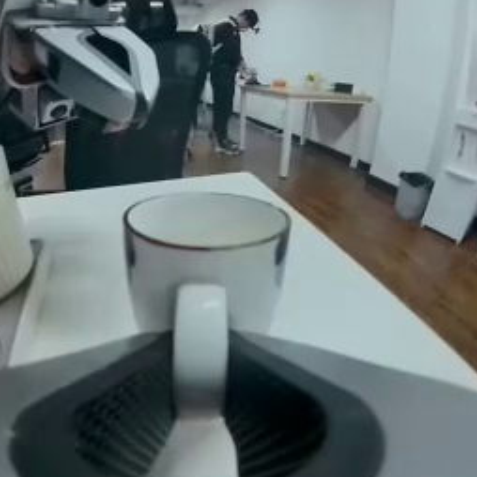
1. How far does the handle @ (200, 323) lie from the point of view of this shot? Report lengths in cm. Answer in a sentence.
Along the camera's viewing axis, the handle @ (200, 323) is 10.0 cm out.
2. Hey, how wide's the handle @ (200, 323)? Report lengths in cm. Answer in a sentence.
The estimated width of the handle @ (200, 323) is 2.0 cm.
